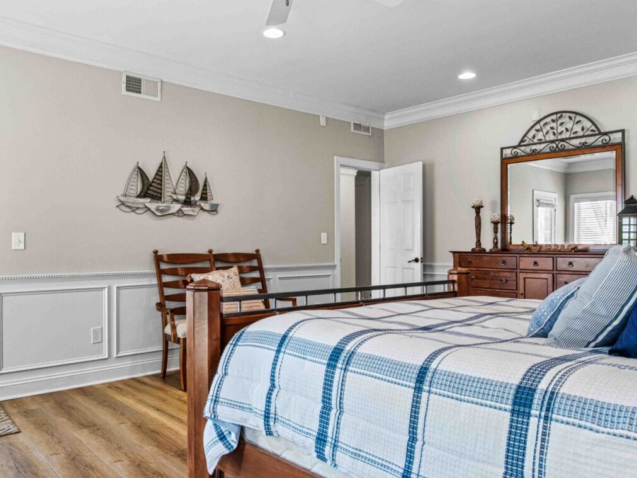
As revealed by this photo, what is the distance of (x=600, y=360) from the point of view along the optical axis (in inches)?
54.4

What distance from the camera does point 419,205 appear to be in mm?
5430

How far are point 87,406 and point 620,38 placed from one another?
14.3 feet

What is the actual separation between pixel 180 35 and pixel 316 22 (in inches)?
38.0

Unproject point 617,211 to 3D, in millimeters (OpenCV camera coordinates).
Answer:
(2330, -215, 4338)

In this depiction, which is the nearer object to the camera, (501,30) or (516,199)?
(501,30)

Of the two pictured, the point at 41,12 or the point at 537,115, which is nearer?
the point at 41,12

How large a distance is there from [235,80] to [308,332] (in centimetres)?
341

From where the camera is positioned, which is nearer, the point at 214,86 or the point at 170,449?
the point at 170,449

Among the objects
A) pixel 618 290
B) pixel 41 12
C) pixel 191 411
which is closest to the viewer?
pixel 618 290

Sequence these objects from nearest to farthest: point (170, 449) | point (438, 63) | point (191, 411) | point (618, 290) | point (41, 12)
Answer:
point (618, 290) < point (191, 411) < point (170, 449) < point (41, 12) < point (438, 63)

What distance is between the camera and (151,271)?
4142mm

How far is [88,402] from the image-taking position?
134 inches

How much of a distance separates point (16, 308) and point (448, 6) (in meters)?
3.38

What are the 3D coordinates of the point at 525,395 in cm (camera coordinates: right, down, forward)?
(44, 34, 120)

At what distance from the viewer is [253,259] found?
4.73 meters

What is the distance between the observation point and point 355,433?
148 centimetres

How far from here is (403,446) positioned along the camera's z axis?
1368mm

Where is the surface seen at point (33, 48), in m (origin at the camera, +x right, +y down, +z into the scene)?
(-1.94, -1.29, 3.52)

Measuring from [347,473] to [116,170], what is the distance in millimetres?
3104

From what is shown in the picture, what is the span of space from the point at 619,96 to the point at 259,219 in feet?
10.1

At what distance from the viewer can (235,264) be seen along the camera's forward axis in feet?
15.0

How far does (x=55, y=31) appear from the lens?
11.6ft
